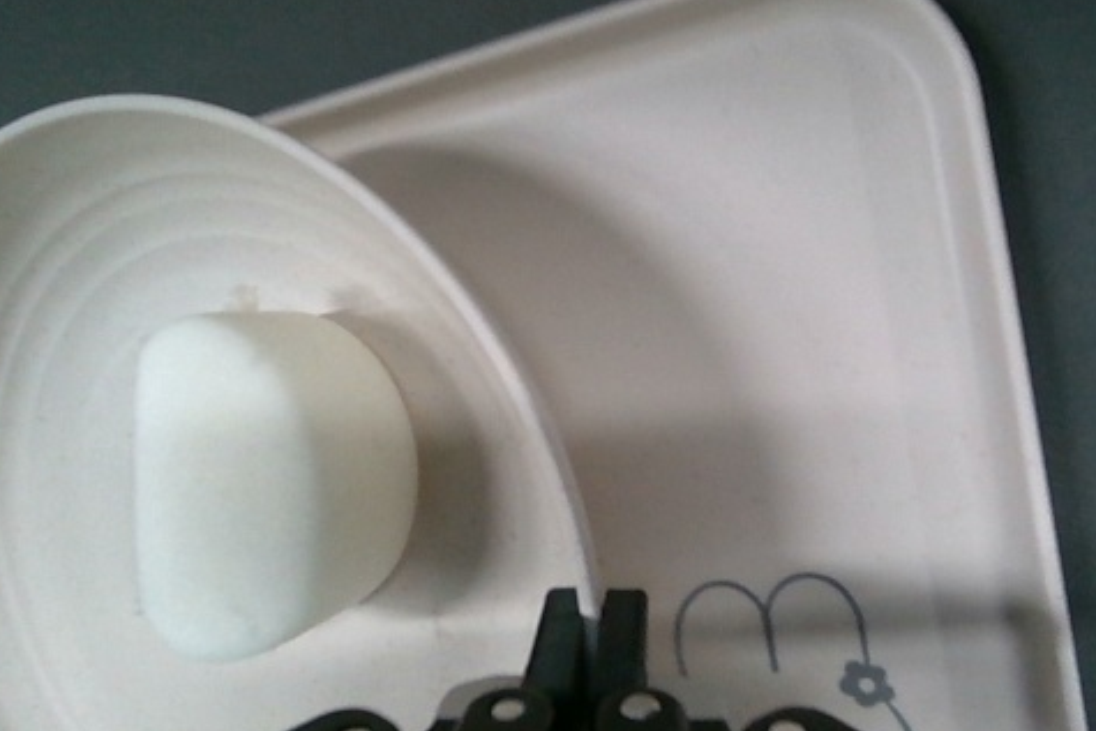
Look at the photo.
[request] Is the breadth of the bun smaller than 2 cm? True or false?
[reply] False.
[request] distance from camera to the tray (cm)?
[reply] ~17.4 cm.
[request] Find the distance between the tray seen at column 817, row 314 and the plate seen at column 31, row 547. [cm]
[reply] ~19.5 cm.
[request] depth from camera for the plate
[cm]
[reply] ~21.5 cm.
